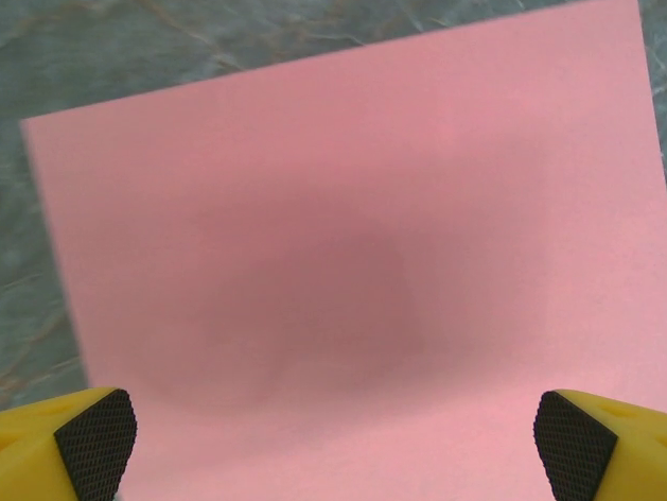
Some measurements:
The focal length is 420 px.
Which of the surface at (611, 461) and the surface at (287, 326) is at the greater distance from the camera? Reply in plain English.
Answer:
That's the surface at (287, 326).
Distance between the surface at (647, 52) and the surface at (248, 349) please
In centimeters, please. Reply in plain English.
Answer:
The distance is about 15.3 cm.
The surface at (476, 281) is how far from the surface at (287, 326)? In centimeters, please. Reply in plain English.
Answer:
About 6.1 cm, straight-line.
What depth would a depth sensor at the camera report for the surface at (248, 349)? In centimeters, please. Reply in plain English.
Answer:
It's 13.0 cm away.
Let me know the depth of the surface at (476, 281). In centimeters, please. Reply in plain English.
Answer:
Somewhere near 13.1 cm.
